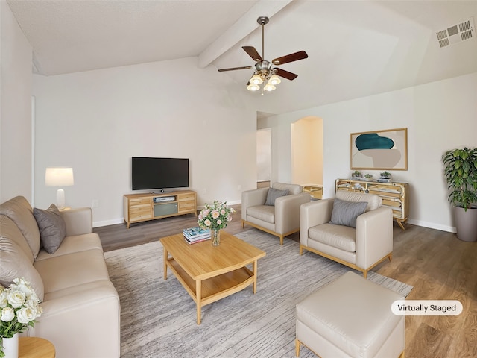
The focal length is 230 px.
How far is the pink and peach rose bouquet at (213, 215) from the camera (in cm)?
228.7
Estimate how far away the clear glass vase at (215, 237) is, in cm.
232.4
